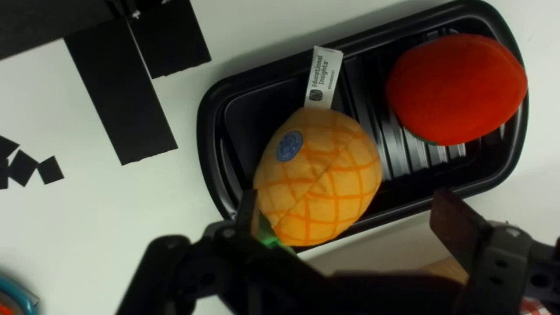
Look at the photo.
Input: Would you mind estimating how wide the plushy located at (317, 174) is?
Output: 4 inches
Input: The red round plush — depth?
Output: 8 inches
Input: What's the depth to the black tray?
Output: 10 inches
Input: What is the depth value of the plushy located at (317, 174)?
Output: 8 inches
